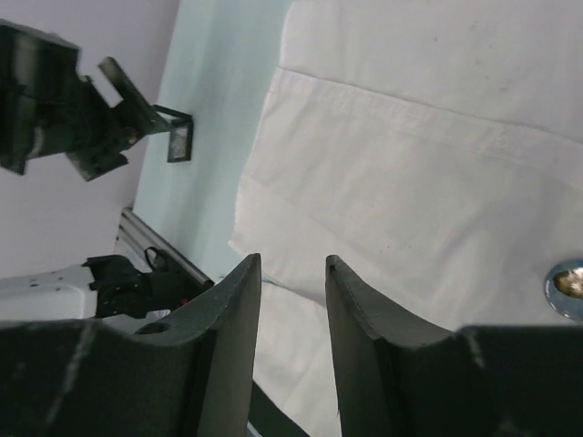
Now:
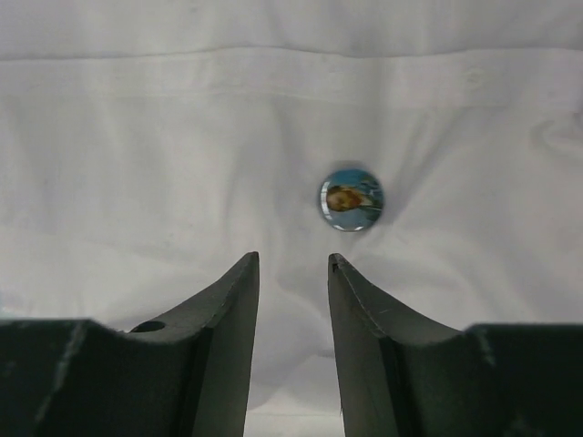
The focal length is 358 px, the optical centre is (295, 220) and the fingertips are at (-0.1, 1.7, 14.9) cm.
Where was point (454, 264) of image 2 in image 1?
out of view
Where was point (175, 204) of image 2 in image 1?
[405, 225]
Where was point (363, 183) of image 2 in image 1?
out of view
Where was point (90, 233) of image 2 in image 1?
[323, 217]
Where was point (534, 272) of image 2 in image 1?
out of view
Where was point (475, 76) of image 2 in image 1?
out of view
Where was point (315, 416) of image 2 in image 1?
out of view
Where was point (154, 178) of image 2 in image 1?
[398, 199]
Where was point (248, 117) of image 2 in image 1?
[511, 184]
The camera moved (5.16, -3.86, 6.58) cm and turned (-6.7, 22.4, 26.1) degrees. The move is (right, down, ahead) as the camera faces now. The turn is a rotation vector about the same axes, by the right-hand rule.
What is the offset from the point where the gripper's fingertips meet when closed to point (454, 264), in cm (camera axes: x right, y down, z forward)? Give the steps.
Match in image 1: out of view, so can't triangulate
Depth by eye ~ 21.9 cm
Right of the camera = (x - centre x) * depth / focal length = (454 - 295) * 21.9 / 358 = 9.7 cm
Down from the camera = (y - centre y) * depth / focal length = (264 - 220) * 21.9 / 358 = 2.7 cm
From the fingertips = (right, down, depth) - fingertips = (9.7, 2.7, 21.9) - (-0.1, 1.7, 14.9) = (9.8, 1.0, 7.0) cm
If I closed now, would that point be between the fingertips? no
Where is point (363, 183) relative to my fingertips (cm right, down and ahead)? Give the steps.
Match in image 1: out of view, so can't triangulate
Depth by eye ~ 22.6 cm
Right of the camera = (x - centre x) * depth / focal length = (363 - 295) * 22.6 / 358 = 4.3 cm
Down from the camera = (y - centre y) * depth / focal length = (183 - 220) * 22.6 / 358 = -2.3 cm
From the fingertips = (right, down, depth) - fingertips = (4.3, -2.3, 22.6) - (-0.1, 1.7, 14.9) = (4.4, -4.0, 7.7) cm
If I closed now, would that point be between the fingertips? no
